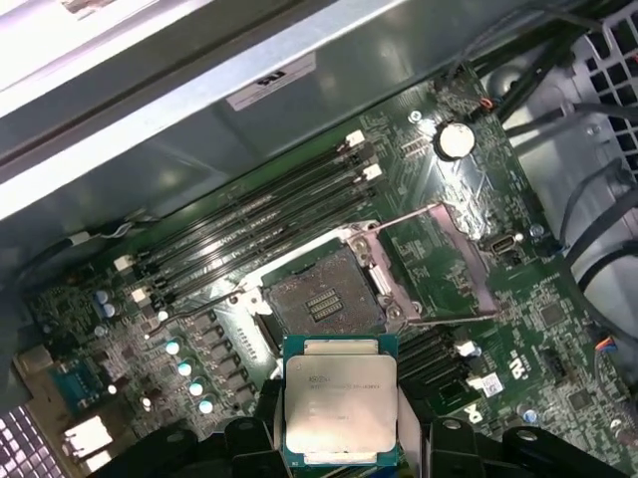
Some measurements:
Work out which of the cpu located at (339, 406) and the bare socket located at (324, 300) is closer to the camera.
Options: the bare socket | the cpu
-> the cpu
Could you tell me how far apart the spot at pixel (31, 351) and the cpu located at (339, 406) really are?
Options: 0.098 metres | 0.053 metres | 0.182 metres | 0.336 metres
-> 0.182 metres
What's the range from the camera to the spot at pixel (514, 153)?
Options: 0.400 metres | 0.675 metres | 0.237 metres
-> 0.237 metres
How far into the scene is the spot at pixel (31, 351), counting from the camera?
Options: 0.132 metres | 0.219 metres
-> 0.219 metres
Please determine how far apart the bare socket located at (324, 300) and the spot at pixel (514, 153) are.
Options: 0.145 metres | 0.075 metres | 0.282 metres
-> 0.145 metres
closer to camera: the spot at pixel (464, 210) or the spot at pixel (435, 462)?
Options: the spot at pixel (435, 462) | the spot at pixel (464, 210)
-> the spot at pixel (435, 462)
